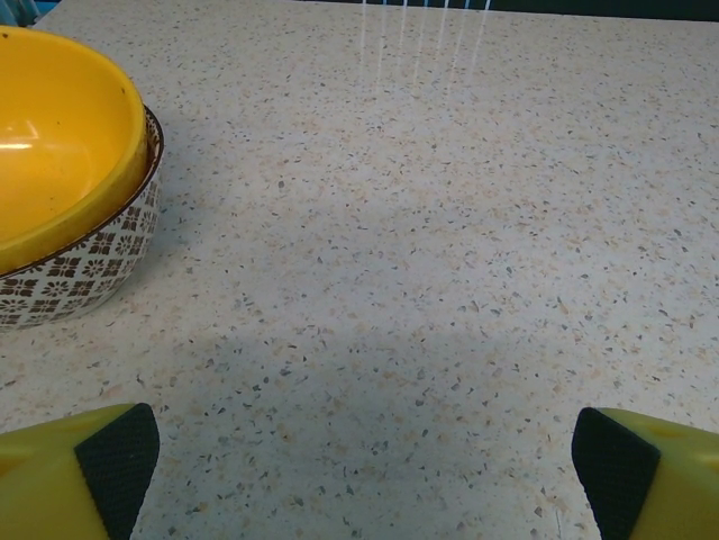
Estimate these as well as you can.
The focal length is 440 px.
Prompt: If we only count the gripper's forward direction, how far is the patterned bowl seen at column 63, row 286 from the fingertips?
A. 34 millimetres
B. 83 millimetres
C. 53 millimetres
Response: C. 53 millimetres

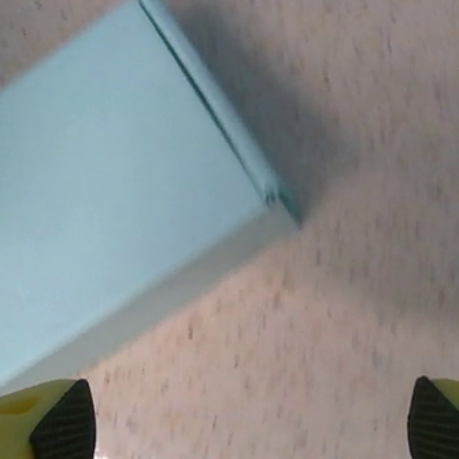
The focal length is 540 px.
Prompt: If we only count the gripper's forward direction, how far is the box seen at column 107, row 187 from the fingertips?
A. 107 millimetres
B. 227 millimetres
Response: A. 107 millimetres

